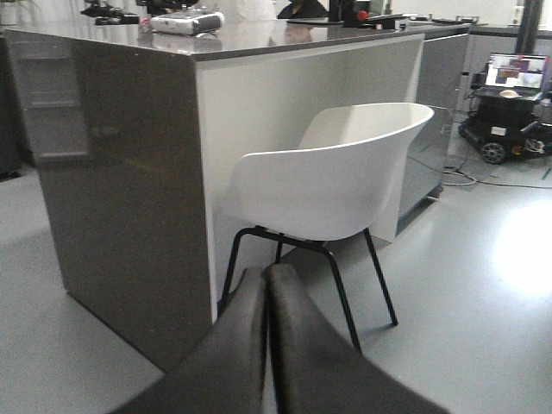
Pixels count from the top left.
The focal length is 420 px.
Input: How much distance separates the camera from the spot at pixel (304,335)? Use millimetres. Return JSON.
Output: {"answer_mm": 81}
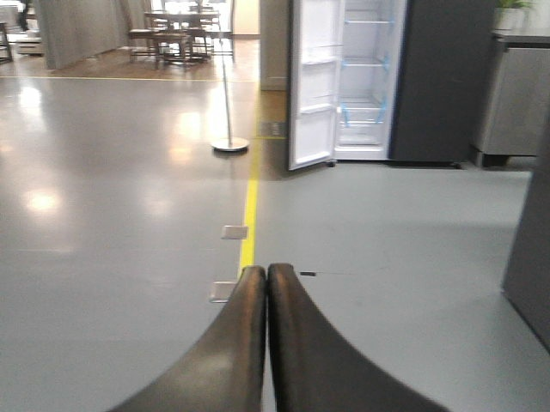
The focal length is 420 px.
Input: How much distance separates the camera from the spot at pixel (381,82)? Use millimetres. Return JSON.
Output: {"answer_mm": 2807}
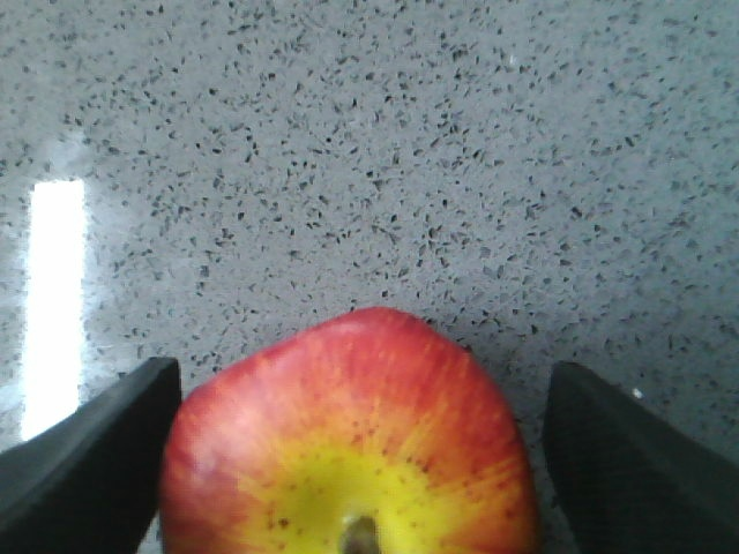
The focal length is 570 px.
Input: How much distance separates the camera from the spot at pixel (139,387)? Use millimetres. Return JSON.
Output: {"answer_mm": 103}
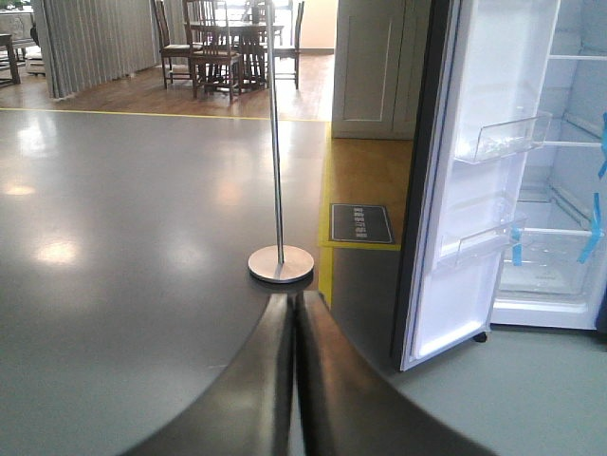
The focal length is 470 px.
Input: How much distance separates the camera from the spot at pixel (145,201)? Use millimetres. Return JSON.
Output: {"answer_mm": 2581}
